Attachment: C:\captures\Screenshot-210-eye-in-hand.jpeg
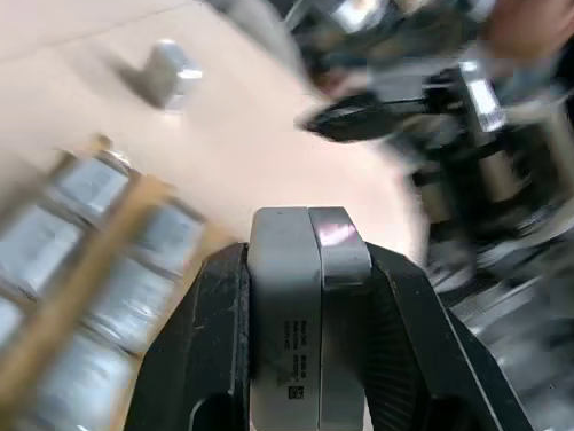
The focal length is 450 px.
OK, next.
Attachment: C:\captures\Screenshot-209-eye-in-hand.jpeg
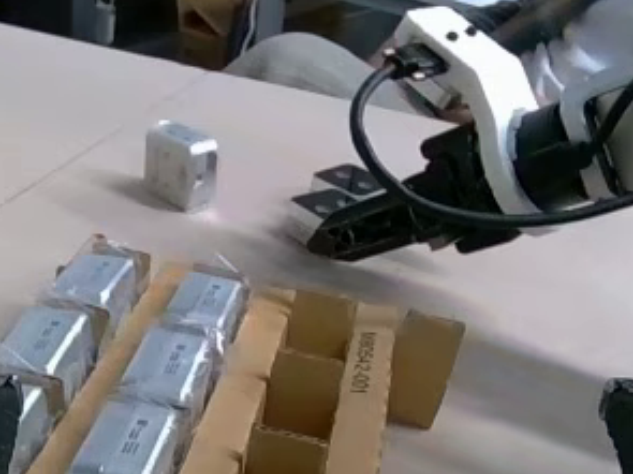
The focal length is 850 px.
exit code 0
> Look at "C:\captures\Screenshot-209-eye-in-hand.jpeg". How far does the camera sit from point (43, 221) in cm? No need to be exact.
47 cm.
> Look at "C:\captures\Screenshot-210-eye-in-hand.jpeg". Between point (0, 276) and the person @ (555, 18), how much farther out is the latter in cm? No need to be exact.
70 cm.
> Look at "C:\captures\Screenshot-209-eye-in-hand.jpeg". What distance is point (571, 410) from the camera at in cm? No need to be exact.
38 cm.
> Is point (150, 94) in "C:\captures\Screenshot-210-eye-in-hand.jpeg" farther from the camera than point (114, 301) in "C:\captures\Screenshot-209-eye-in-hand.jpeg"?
Yes.
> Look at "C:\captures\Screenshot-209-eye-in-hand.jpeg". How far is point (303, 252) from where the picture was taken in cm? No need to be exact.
48 cm.
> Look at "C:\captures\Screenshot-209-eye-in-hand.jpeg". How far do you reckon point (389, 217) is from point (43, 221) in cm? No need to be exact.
19 cm.
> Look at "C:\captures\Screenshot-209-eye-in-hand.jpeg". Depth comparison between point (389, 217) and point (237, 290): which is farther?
Point (389, 217).
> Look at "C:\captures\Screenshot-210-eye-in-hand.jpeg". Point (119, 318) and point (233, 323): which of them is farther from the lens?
Point (119, 318).
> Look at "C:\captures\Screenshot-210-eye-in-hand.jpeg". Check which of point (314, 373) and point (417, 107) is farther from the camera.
Point (417, 107).
